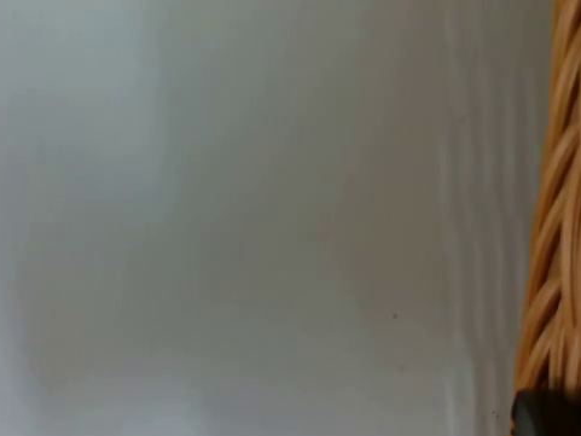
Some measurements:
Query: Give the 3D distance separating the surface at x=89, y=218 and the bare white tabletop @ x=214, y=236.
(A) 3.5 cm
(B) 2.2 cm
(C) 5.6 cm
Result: B
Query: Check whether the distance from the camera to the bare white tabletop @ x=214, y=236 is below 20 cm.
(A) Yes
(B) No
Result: A
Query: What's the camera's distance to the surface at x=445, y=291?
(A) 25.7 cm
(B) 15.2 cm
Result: B
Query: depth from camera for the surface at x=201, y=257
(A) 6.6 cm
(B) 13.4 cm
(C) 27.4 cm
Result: B
